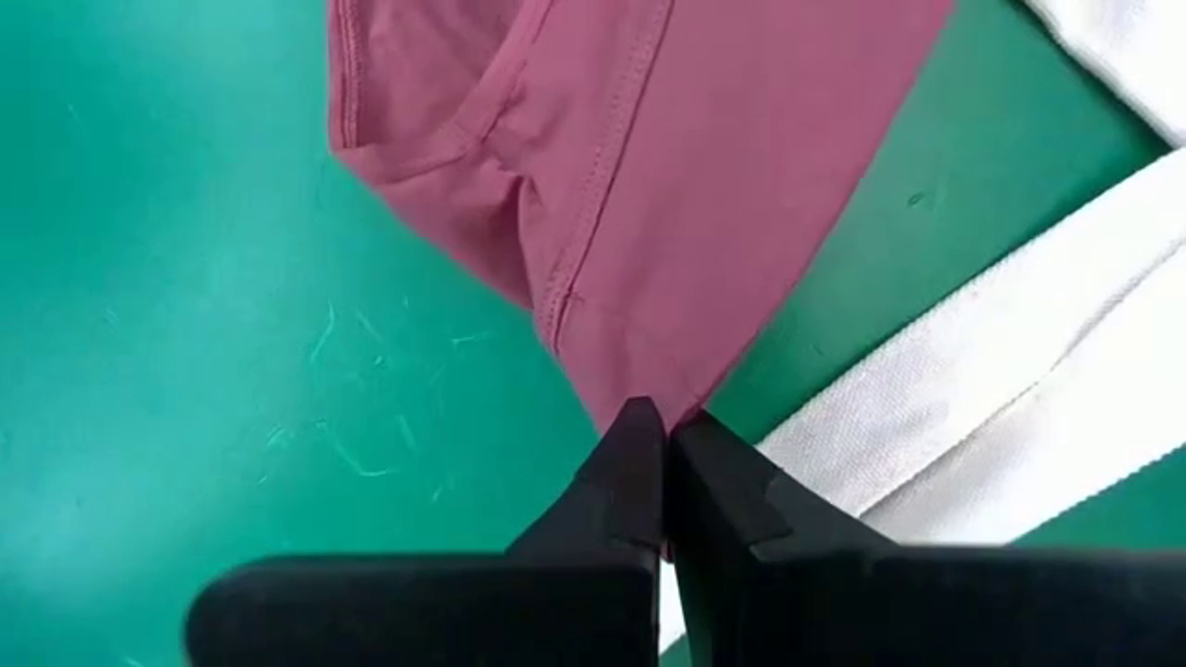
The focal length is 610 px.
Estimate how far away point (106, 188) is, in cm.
16.6
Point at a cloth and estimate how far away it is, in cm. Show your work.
Location: (1010, 406)
Edges: (963, 285), (1096, 490)
Apparent size = √((1096 − 963)² + (490 − 285)²) = 244 px
Actual size ≈ 4.7 cm
Depth = focal length × actual size / apparent size = 610 × 4.7 / 244 = 11.8 cm
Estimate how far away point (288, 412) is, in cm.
16.3
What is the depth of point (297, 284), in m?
0.16
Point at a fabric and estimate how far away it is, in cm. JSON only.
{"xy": [619, 145], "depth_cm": 12.8}
